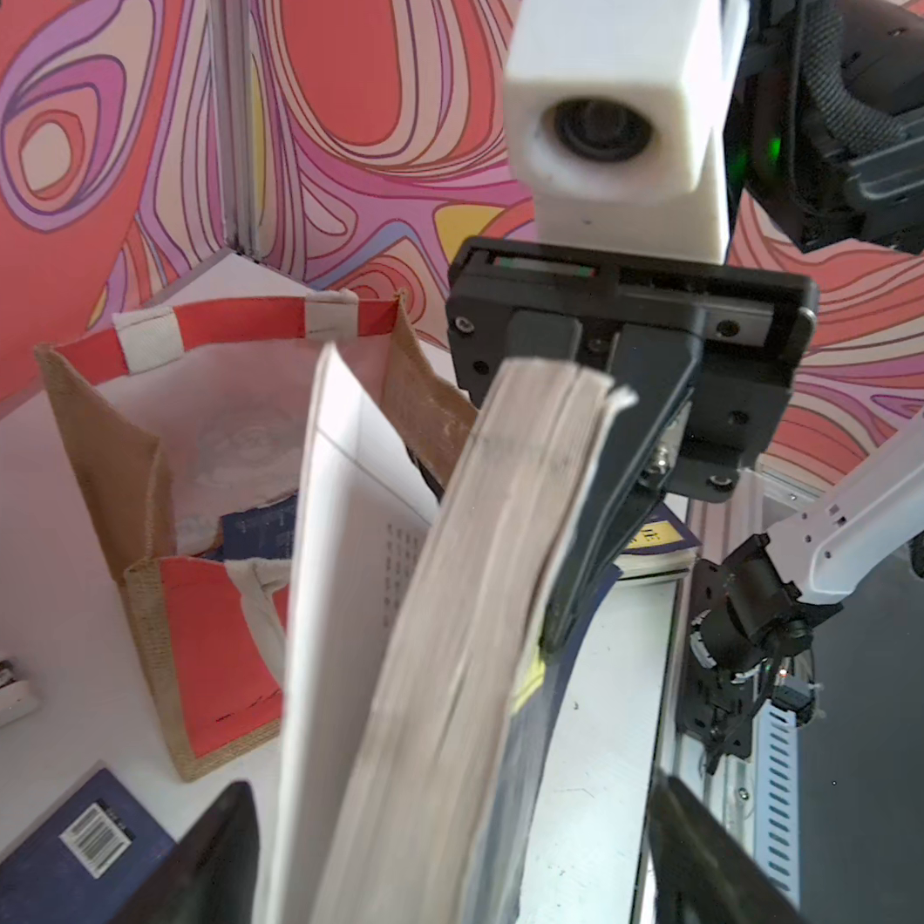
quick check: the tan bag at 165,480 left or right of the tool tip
It's left for the tan bag at 165,480.
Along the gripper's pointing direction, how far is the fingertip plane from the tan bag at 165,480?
About 0.224m along the axis.
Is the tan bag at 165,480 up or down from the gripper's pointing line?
Go down.
